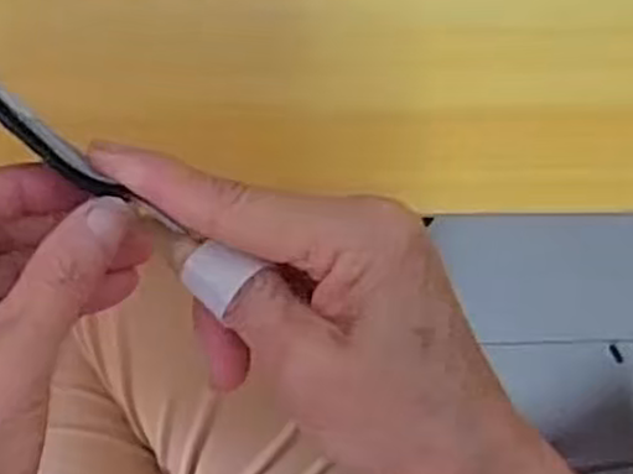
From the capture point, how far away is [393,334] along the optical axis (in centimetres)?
22.7

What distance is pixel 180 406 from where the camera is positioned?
41.6 cm

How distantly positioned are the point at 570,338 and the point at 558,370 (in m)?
0.033

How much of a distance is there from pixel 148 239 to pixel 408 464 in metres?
0.104

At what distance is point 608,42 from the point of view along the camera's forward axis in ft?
1.369

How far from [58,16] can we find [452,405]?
237mm

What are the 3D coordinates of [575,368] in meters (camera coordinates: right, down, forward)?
(0.234, 0.126, 0.912)

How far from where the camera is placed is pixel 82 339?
42.4 centimetres

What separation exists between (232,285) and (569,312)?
0.699 m

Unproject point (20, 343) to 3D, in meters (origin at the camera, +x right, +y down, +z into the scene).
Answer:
(-0.075, 0.027, 0.218)

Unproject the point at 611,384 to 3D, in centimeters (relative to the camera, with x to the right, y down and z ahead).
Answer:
(26.8, 14.2, 92.1)

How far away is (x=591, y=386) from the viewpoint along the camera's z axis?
3.012 ft

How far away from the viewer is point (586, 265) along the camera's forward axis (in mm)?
887

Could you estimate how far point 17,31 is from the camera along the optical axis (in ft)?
1.170

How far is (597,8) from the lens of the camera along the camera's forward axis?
16.32 inches

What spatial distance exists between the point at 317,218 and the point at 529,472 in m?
0.081

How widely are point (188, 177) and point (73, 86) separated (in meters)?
0.139

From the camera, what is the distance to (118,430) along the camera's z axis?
44.2cm
